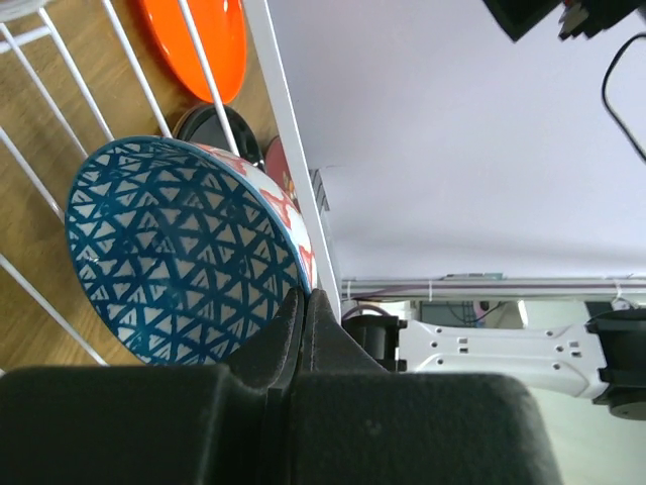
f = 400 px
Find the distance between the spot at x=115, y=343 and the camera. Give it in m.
approximately 0.227 m
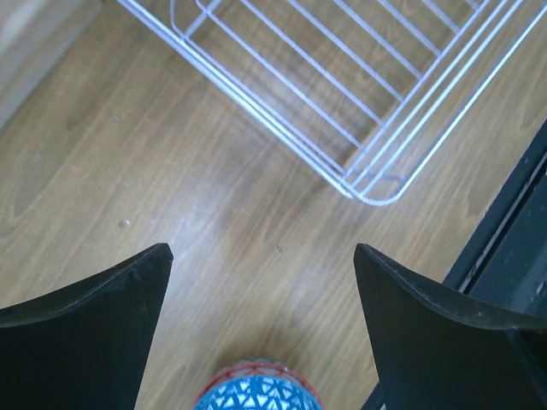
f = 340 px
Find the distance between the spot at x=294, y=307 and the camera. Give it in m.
approximately 0.336 m
